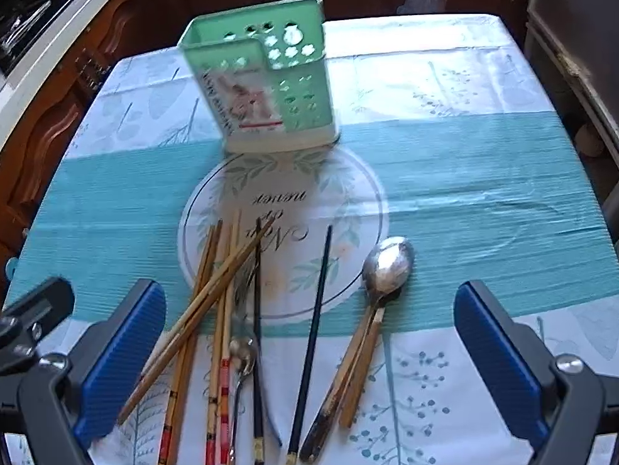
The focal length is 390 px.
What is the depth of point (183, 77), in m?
0.537
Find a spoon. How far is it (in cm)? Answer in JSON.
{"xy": [390, 260], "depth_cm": 29.8}
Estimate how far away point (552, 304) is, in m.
0.259
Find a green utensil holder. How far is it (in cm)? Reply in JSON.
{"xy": [257, 61], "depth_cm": 32.0}
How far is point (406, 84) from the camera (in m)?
0.445
